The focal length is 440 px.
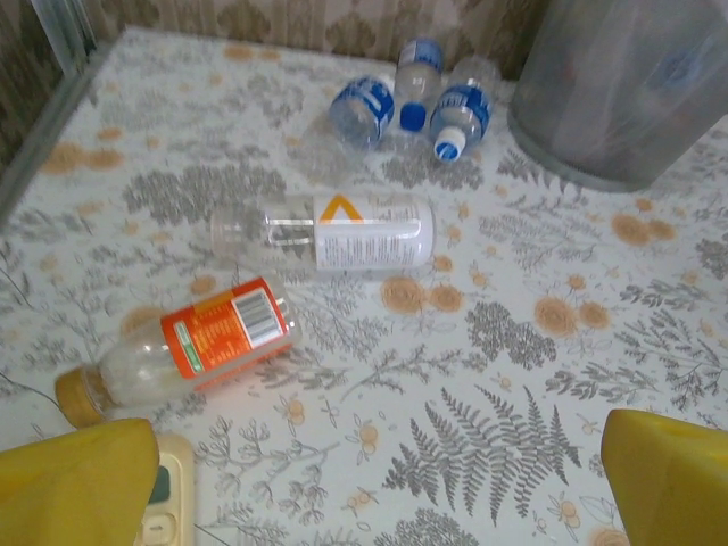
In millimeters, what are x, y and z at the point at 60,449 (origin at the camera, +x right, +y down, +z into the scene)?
(-54, 31, 77)

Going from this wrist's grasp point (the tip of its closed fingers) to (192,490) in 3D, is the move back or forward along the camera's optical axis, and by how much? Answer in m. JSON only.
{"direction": "forward", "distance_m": 0.187}

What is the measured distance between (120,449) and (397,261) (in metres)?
0.306

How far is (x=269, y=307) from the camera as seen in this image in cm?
30.7

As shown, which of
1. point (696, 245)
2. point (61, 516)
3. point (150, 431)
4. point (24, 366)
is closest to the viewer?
point (61, 516)

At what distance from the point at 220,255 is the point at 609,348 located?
0.357m

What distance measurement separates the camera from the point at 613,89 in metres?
0.436

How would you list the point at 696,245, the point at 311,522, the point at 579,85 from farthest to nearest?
the point at 696,245
the point at 579,85
the point at 311,522

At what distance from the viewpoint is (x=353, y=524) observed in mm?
296

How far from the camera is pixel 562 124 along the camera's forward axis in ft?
1.622

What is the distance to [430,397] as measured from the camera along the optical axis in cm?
35.4

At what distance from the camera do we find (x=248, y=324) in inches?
11.87

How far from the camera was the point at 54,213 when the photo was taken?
1.311 ft

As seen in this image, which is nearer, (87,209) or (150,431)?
(150,431)

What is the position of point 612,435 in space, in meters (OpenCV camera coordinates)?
(0.050, 0.033, 0.090)

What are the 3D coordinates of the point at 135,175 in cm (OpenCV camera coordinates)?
(-23.1, -9.8, 43.8)

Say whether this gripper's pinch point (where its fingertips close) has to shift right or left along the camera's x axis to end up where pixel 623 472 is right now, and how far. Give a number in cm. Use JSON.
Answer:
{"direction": "right", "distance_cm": 4.8}

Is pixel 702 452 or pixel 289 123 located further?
pixel 289 123

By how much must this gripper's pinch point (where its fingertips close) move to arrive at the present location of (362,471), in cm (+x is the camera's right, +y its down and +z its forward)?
(-0.6, 10.7, 22.2)

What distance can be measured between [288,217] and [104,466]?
0.296m

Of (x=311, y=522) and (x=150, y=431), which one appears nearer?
(x=150, y=431)

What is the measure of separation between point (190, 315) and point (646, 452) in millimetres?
279

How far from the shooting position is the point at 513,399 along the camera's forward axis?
0.363 metres

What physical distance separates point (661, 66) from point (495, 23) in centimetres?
25.9

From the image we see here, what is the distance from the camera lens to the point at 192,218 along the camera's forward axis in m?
0.418

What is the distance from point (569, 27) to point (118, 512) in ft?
1.732

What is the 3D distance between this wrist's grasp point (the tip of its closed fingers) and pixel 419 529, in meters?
0.251
